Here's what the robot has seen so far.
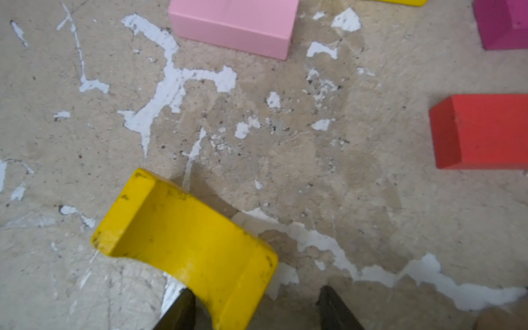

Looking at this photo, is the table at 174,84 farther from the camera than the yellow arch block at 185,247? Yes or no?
yes

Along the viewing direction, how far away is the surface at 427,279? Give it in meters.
The photo places the surface at 427,279 at a depth of 0.102 meters.

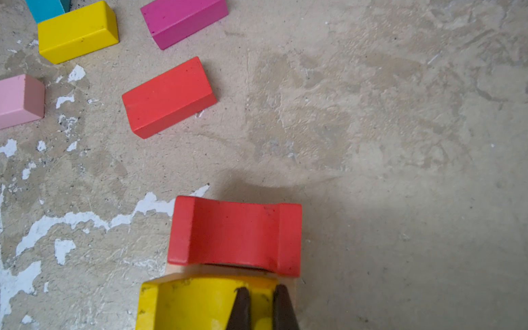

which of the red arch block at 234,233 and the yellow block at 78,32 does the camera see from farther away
Out of the red arch block at 234,233 and the yellow block at 78,32, the one further from the camera is the yellow block.

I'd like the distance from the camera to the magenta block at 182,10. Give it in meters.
The distance from the camera to the magenta block at 182,10 is 0.173 meters.

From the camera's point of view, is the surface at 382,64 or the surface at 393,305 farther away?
Between the surface at 382,64 and the surface at 393,305, the one that lies farther from the camera is the surface at 382,64.

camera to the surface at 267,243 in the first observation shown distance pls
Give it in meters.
Along the camera's viewing axis, the surface at 267,243 in the first observation shown is 0.103 meters out.

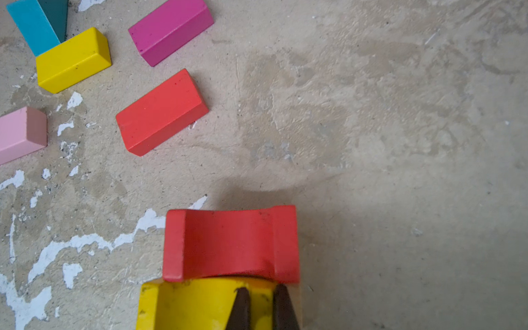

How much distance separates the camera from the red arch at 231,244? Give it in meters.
From where the picture was taken, the red arch at 231,244 is about 0.109 meters away.

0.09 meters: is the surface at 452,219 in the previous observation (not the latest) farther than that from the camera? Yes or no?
yes

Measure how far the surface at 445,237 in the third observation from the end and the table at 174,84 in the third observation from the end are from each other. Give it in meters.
The real-world distance between the surface at 445,237 in the third observation from the end and the table at 174,84 in the third observation from the end is approximately 0.146 meters.

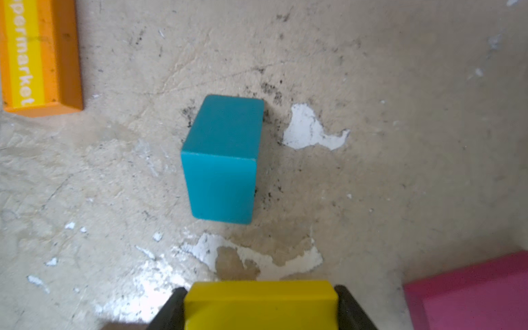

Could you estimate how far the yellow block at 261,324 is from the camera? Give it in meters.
By my estimate, the yellow block at 261,324 is 0.075 meters from the camera.

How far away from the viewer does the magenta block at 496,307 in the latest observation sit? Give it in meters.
The magenta block at 496,307 in the latest observation has a depth from the camera of 0.096 meters.

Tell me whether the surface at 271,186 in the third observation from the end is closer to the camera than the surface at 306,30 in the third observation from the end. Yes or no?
yes

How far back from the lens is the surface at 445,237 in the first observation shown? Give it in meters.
The surface at 445,237 in the first observation shown is at a depth of 0.106 meters.

